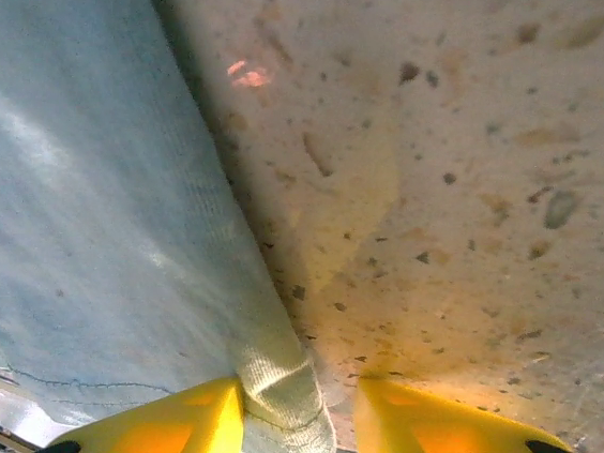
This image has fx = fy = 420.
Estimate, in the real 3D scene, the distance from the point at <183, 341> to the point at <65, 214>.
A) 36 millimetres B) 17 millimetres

A) 36 millimetres

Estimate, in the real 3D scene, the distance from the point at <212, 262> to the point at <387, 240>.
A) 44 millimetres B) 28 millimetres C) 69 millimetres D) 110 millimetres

B) 28 millimetres

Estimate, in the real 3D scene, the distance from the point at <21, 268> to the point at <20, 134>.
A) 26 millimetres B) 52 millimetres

B) 52 millimetres

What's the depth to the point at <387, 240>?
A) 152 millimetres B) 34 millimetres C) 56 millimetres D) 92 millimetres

C) 56 millimetres

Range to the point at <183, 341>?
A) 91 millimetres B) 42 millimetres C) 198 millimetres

A) 91 millimetres

